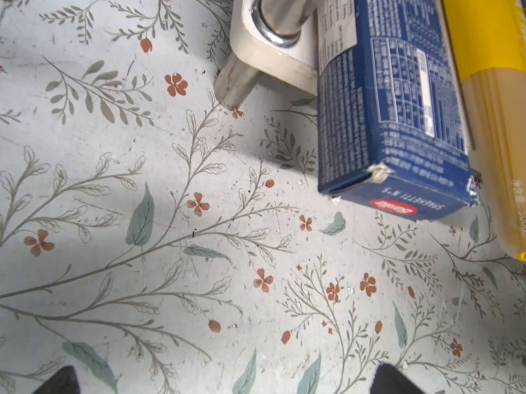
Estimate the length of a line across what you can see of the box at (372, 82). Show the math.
Real span ≈ 6.7 cm
Edges: (318, 83), (456, 81)
Span in pixels = √((456 - 318)² + (83 - 81)²) = 138 px
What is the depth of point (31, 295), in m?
0.142
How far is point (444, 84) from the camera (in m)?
0.142
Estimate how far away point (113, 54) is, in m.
0.190
